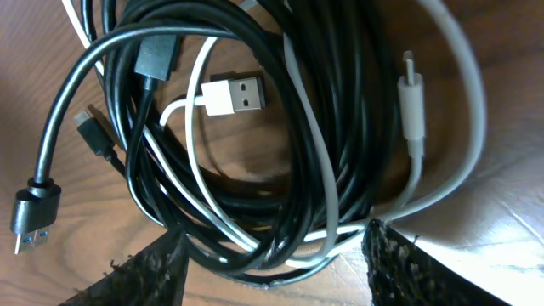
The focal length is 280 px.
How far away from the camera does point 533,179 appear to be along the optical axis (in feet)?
0.252

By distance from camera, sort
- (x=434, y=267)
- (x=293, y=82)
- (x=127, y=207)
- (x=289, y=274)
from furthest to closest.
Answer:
1. (x=127, y=207)
2. (x=289, y=274)
3. (x=293, y=82)
4. (x=434, y=267)

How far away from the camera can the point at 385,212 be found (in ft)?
0.321

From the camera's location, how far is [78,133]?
176 mm

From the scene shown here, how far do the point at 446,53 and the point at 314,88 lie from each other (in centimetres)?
3.8

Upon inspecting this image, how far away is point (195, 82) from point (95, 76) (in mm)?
77

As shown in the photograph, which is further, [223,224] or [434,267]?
[223,224]

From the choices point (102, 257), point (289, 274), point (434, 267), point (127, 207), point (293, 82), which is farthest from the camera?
point (102, 257)

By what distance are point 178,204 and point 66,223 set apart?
16.4 cm

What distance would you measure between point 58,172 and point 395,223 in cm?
23.2

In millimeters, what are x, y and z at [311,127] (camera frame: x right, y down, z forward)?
(13, -7, 83)

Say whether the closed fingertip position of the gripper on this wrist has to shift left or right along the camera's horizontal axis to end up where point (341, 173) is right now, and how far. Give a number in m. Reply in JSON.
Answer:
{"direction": "right", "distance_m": 0.024}

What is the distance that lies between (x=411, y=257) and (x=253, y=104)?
0.071 meters

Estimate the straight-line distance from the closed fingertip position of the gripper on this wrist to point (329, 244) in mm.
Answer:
21

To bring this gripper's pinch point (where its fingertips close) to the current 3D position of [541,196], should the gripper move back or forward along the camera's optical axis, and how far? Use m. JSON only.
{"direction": "back", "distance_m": 0.018}

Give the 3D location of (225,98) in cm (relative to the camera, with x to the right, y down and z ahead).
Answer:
(-1.7, -2.1, 10.6)

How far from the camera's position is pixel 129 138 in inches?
4.85

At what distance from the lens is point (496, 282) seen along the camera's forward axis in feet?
0.295

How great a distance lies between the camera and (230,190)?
5.09 inches

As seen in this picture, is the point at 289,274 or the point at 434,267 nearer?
the point at 434,267

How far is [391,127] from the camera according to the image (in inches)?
3.28

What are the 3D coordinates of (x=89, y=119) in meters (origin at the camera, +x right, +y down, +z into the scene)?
(-0.102, -0.018, 0.155)

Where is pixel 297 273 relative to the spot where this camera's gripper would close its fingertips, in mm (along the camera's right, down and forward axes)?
(12, 16, 19)

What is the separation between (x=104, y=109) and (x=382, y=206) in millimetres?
152

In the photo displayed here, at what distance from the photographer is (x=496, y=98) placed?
7.5 centimetres

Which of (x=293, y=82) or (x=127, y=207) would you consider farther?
(x=127, y=207)

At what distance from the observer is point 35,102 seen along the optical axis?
188 mm
